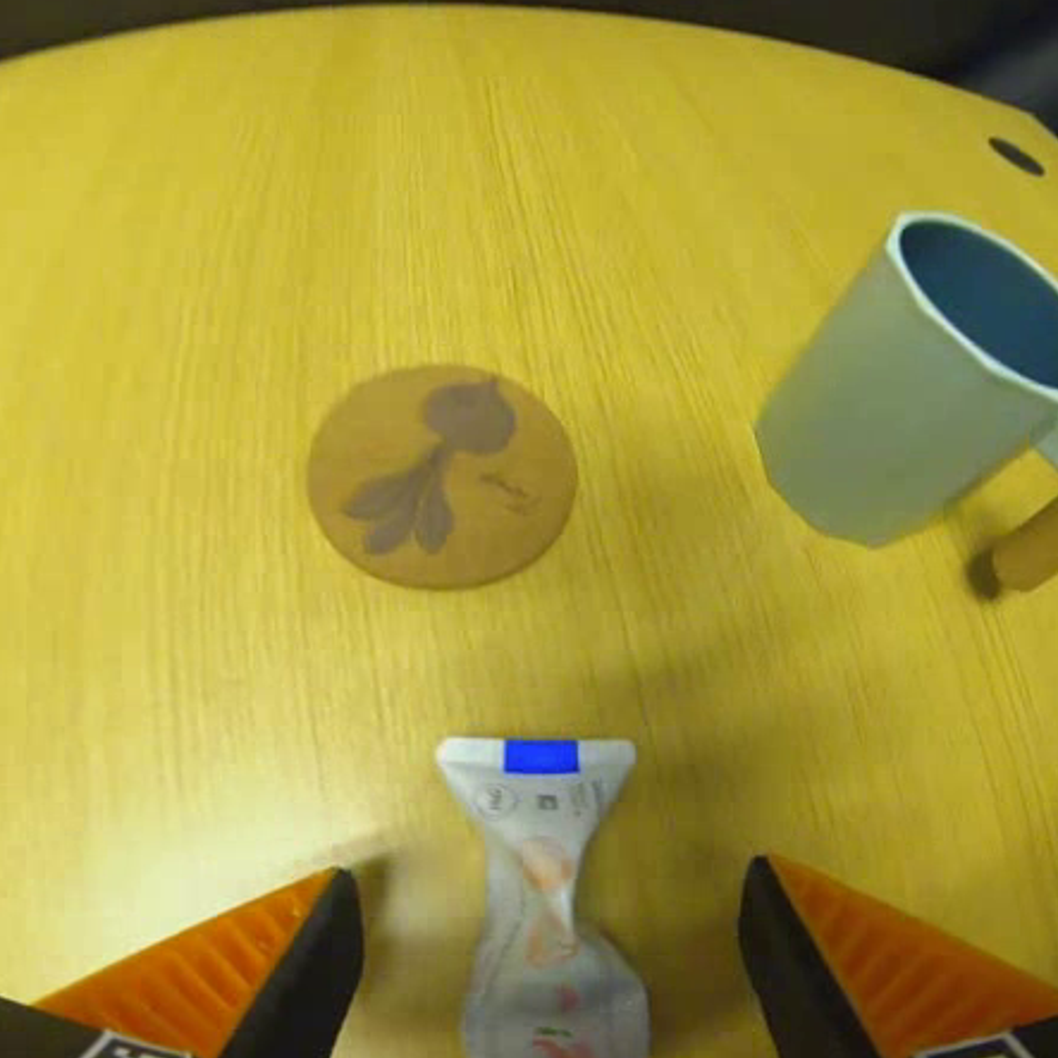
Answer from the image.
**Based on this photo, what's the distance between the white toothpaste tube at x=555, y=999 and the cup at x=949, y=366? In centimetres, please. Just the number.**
19.4

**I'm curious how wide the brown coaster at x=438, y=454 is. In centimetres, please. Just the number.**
8.6

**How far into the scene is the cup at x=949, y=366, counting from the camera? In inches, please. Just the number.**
6.5

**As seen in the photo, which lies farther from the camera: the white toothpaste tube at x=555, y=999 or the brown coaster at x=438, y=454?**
brown coaster

